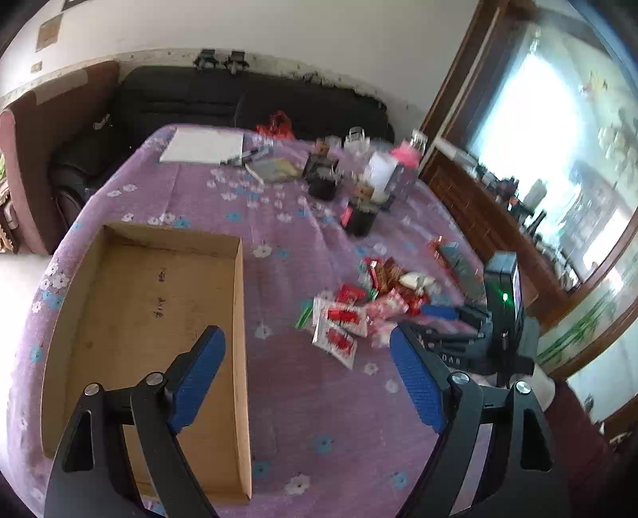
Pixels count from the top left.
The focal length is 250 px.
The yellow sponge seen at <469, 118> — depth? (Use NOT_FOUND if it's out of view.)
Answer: NOT_FOUND
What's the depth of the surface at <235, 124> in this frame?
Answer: 1176mm
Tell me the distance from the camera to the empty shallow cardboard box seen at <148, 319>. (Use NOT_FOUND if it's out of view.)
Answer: 214mm
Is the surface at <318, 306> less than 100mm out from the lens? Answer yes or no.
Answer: no
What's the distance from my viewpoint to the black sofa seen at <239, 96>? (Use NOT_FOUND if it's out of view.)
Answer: 1117mm
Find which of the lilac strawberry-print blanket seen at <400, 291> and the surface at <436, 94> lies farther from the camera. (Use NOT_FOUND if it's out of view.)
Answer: NOT_FOUND
